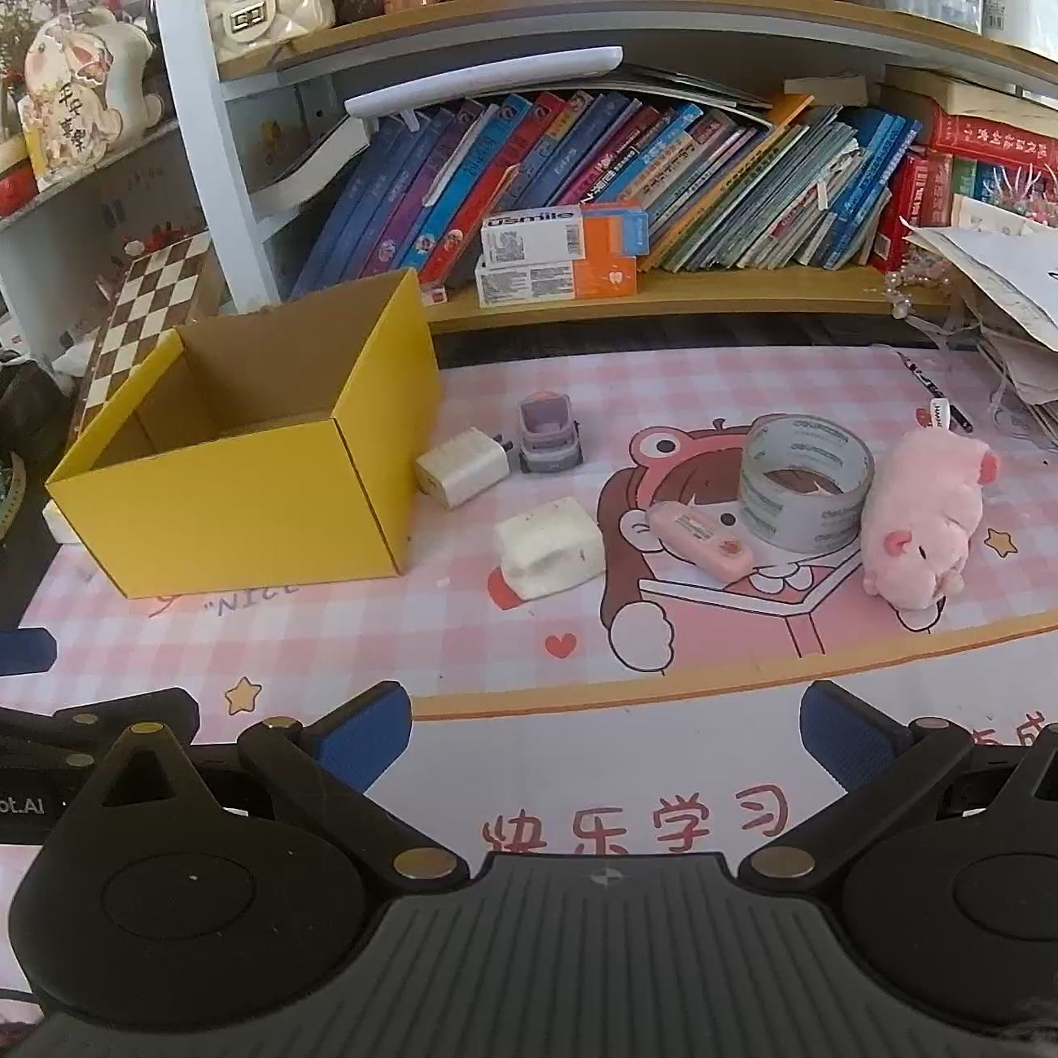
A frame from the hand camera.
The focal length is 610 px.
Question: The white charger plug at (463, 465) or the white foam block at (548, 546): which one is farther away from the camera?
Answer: white charger plug

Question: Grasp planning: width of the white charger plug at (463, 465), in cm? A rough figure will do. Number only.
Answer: 6

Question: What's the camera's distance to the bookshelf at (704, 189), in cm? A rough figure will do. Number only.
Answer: 50

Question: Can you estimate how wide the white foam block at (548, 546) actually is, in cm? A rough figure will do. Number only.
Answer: 6

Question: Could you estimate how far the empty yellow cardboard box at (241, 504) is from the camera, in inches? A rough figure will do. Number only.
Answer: 12

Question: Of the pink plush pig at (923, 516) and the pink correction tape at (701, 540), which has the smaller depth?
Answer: pink plush pig

